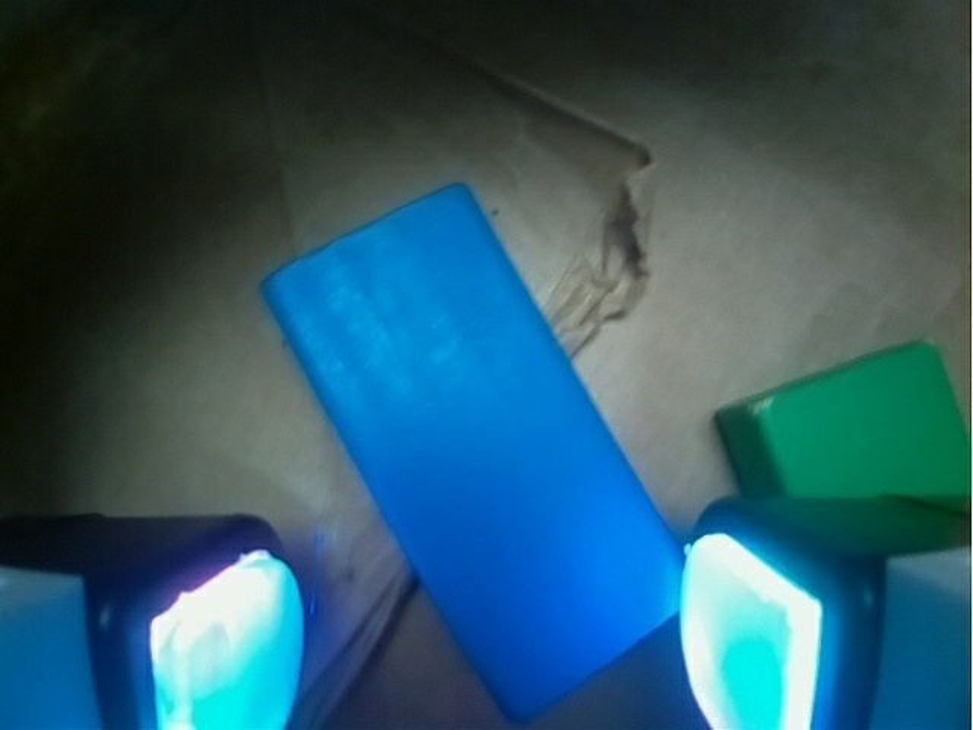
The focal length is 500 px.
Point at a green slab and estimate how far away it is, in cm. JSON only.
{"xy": [870, 426], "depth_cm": 6.2}
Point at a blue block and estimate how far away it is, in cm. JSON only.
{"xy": [519, 510], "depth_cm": 6.8}
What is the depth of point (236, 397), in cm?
7.9
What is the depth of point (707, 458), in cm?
7.3
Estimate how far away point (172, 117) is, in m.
0.09
